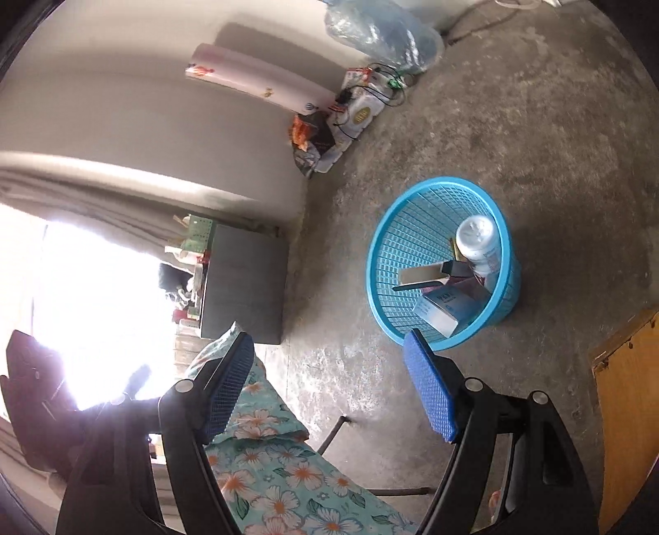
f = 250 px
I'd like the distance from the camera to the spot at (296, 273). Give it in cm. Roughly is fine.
122
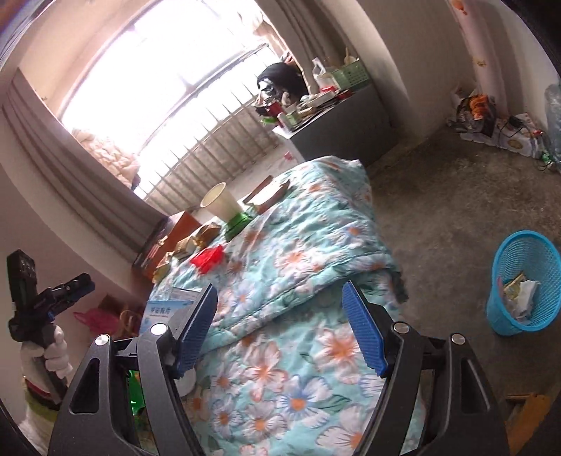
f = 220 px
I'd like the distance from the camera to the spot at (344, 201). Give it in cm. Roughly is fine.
35
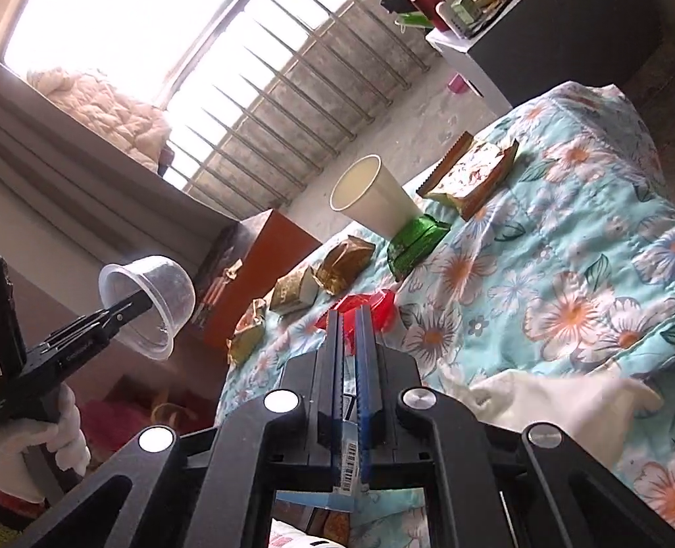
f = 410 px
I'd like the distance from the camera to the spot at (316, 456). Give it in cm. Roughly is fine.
7
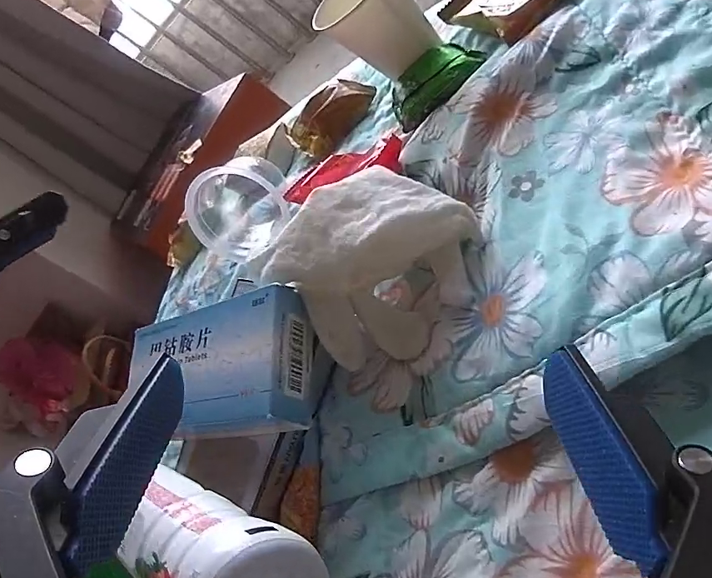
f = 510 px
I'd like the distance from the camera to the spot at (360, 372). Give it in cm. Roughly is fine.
27
